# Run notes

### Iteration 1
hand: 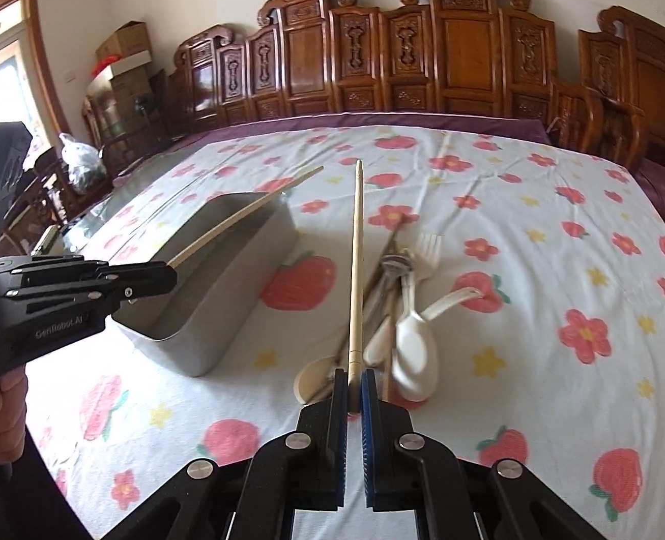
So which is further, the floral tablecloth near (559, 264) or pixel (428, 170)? pixel (428, 170)
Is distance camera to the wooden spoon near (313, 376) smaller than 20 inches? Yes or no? yes
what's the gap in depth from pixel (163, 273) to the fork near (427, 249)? 5.0 inches
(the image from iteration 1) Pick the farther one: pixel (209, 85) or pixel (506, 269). pixel (209, 85)
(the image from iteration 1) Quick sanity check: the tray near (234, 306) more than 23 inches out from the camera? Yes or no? no

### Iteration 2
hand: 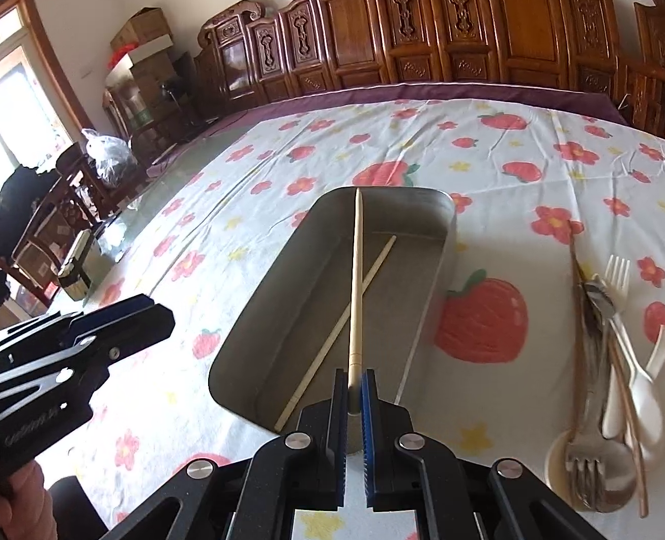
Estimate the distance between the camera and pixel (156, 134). 56.8 inches
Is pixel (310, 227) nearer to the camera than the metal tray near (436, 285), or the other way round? the metal tray near (436, 285)
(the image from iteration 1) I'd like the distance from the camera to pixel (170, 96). 64.6 inches
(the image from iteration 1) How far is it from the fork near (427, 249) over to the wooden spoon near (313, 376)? 6.9 inches
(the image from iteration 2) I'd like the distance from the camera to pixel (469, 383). 7.1 inches
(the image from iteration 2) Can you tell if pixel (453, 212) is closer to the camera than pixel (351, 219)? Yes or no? yes
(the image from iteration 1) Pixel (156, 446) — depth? 7.7 inches
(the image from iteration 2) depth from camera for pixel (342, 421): 3.4 inches
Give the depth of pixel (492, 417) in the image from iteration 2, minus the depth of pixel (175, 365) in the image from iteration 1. -2.8 inches
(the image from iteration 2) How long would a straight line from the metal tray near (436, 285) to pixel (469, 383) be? 2.7 inches
